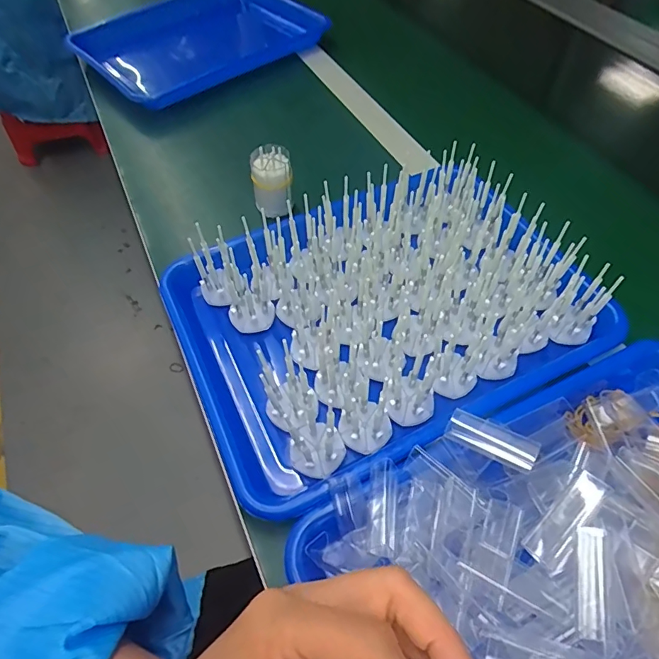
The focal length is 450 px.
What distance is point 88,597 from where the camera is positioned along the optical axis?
22.5cm

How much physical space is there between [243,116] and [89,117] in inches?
62.65

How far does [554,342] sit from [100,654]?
0.36 meters

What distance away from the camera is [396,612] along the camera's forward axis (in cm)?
17.4

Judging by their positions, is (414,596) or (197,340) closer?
(414,596)

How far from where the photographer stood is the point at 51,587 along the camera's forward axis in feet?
0.77

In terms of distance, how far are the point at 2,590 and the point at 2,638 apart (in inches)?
1.24

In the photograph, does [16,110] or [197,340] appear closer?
[197,340]

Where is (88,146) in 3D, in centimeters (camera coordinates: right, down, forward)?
(-103.3, -78.4, 194.7)

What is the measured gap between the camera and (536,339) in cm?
36.5

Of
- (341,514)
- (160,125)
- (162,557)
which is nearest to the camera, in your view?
(162,557)

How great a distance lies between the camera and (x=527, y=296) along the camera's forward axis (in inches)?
15.33

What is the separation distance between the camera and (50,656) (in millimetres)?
198

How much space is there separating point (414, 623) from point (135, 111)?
0.68m

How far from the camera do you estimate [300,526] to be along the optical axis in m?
0.28

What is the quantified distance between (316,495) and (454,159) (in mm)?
320

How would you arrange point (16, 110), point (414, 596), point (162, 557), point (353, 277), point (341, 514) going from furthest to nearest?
1. point (16, 110)
2. point (353, 277)
3. point (341, 514)
4. point (162, 557)
5. point (414, 596)

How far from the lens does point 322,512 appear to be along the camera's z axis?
288mm

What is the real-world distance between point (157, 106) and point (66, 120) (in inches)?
61.00

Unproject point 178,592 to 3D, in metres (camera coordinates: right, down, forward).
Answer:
(-0.093, 0.163, 0.282)

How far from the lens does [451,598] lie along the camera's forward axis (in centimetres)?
25.9

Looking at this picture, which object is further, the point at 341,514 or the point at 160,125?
the point at 160,125

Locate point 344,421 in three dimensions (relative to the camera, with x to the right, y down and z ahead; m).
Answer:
(0.011, 0.068, 0.336)
